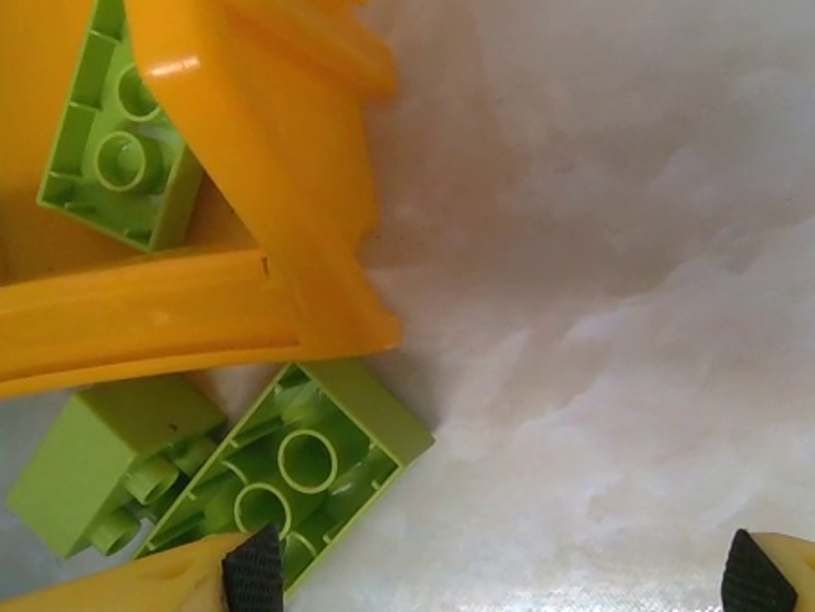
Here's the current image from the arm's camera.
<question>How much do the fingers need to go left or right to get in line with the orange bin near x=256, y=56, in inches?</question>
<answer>About 1.3 in left.</answer>
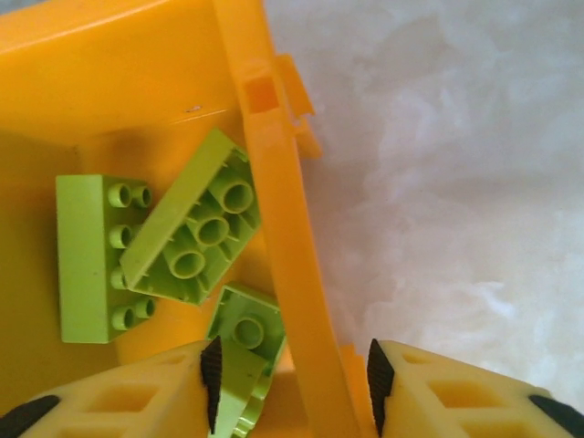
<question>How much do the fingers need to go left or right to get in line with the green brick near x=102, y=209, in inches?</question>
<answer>About 2.7 in left.</answer>
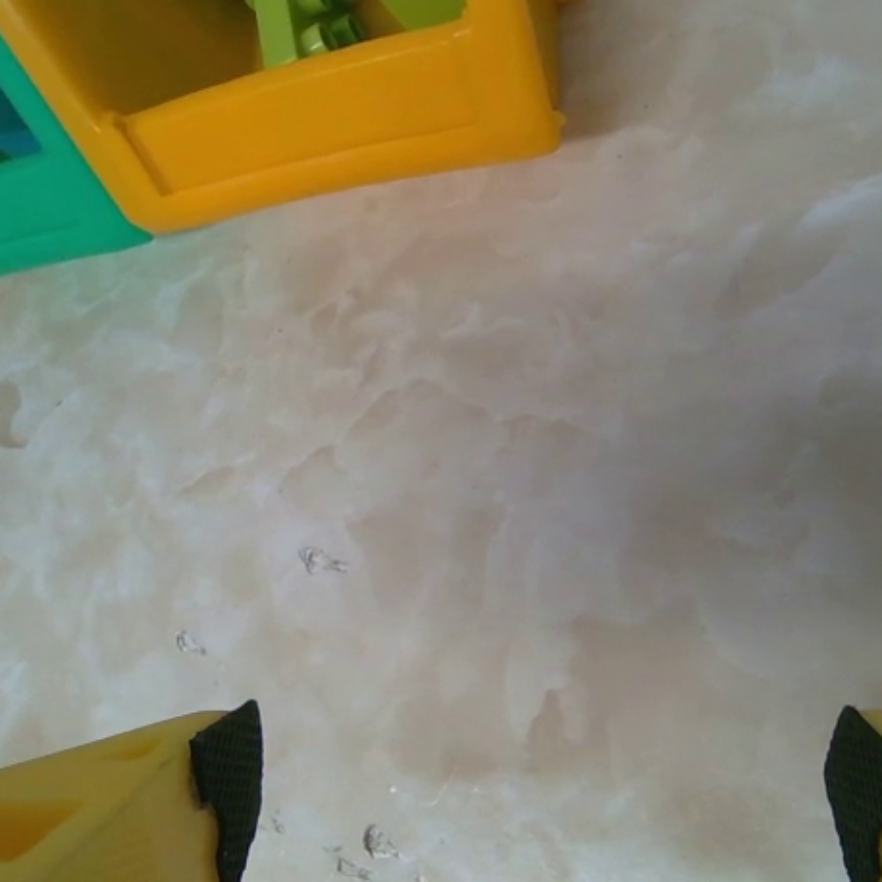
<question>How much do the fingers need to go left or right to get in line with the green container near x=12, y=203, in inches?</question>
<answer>About 5.8 in left.</answer>
